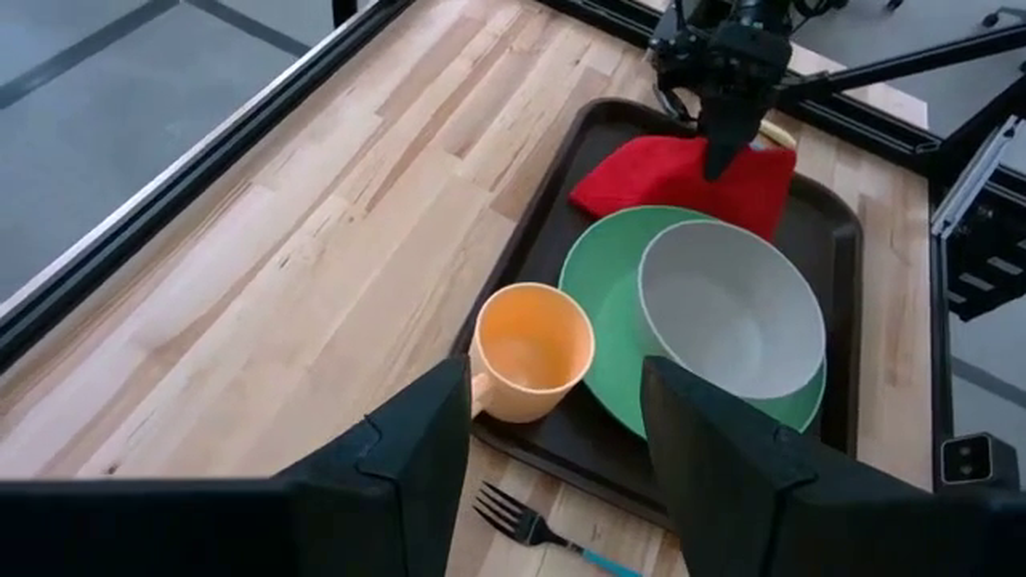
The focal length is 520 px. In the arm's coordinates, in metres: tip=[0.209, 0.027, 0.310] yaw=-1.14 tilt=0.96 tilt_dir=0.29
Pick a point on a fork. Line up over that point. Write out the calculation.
Fork: at (515, 520)
Spot straight below the gripper: (445, 568)
Error right in the picture ≈ 0.049 m
Error up in the picture ≈ 0.033 m
Picture right, in the arm's axes = (cos(yaw), sin(yaw)) = (cos(-1.14), sin(-1.14)) = (0.418, -0.909)
Picture up, in the arm's axes = (-sin(yaw), cos(yaw)) = (0.909, 0.418)
Move = error right × picture right + error up × picture up = 0.049 × (0.418, -0.909) + 0.033 × (0.909, 0.418) = (0.050, -0.031) m
Goal = tip + move = (0.209, 0.027) + (0.050, -0.031) = (0.259, -0.004) m
Distance to move = √(0.050² + (-0.031)²) = 0.059 m
Lined up before the move (within 0.02 m)? 0.059 ≥ 0.02, so no
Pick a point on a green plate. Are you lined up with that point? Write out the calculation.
Green plate: at (603, 258)
Spot straight below the gripper: (445, 568)
Error right in the picture ≈ 0.130 m
Error up in the picture ≈ 0.266 m
Picture right, in the arm's axes = (cos(yaw), sin(yaw)) = (cos(-1.14), sin(-1.14)) = (0.418, -0.909)
Picture up, in the arm's axes = (-sin(yaw), cos(yaw)) = (0.909, 0.418)
Move = error right × picture right + error up × picture up = 0.130 × (0.418, -0.909) + 0.266 × (0.909, 0.418) = (0.296, -0.007) m
Goal = tip + move = (0.209, 0.027) + (0.296, -0.007) = (0.505, 0.020) m
Distance to move = √(0.296² + (-0.007)²) = 0.296 m
Lined up (within 0.02 m)? 0.296 ≥ 0.02, so no
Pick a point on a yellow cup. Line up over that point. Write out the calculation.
Yellow cup: at (533, 350)
Spot straight below the gripper: (445, 568)
Error right in the picture ≈ 0.060 m
Error up in the picture ≈ 0.165 m
Picture right, in the arm's axes = (cos(yaw), sin(yaw)) = (cos(-1.14), sin(-1.14)) = (0.418, -0.909)
Picture up, in the arm's axes = (-sin(yaw), cos(yaw)) = (0.909, 0.418)
Move = error right × picture right + error up × picture up = 0.060 × (0.418, -0.909) + 0.165 × (0.909, 0.418) = (0.175, 0.014) m
Goal = tip + move = (0.209, 0.027) + (0.175, 0.014) = (0.384, 0.041) m
Distance to move = √(0.175² + 0.014²) = 0.176 m
Lined up before the move (within 0.02 m)? 0.176 ≥ 0.02, so no
